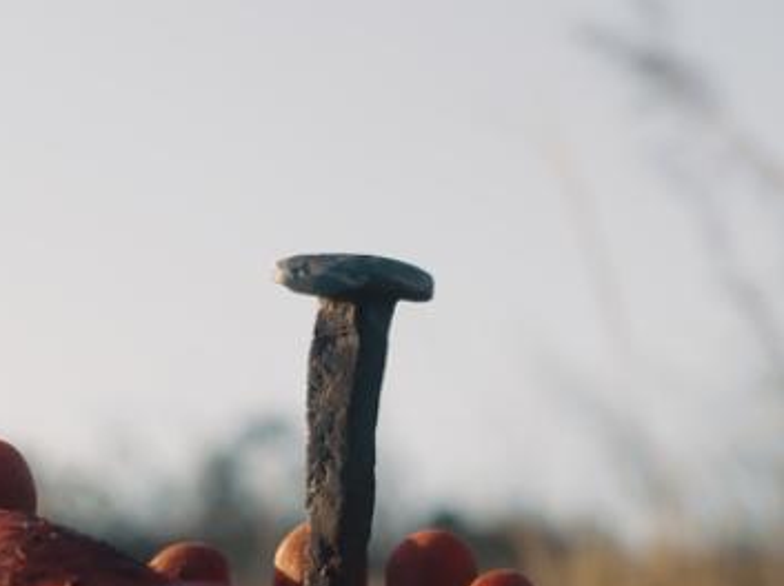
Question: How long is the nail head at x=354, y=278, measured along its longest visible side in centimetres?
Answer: 2.4 centimeters

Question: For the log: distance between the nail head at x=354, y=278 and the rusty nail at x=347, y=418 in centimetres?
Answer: 2.2 centimeters

